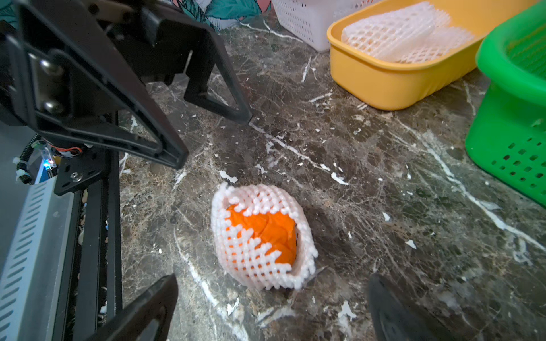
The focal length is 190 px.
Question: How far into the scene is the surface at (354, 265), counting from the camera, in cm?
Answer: It's 16.7 centimetres away.

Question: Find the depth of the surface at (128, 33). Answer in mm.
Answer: About 132 millimetres.

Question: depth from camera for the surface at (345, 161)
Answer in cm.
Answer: Looks like 23.0 centimetres.

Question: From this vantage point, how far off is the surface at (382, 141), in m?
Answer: Around 0.236 metres.

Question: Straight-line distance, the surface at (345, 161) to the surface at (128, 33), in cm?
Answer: About 22.5 centimetres.

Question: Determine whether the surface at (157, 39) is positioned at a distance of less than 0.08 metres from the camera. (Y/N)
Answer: N

